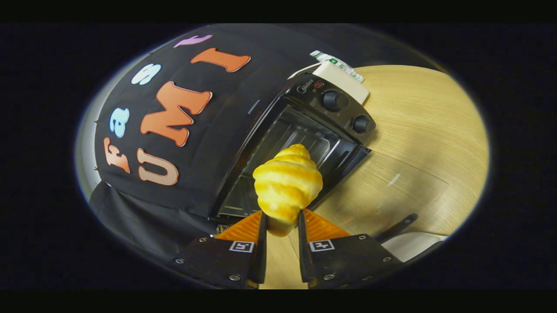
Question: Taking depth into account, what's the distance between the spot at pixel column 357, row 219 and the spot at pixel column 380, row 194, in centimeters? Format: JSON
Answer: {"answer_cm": 5.6}

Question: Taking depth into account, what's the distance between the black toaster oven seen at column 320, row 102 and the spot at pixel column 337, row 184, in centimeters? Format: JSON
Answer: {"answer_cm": 17.6}

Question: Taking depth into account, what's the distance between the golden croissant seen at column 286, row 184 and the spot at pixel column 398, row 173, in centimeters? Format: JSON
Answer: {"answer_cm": 17.2}

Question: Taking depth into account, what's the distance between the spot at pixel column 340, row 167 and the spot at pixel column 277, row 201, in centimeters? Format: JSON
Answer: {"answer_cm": 16.6}

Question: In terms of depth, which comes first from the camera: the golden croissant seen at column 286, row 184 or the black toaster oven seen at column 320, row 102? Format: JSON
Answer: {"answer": "golden croissant"}

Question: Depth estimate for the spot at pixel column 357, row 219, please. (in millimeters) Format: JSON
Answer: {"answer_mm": 183}

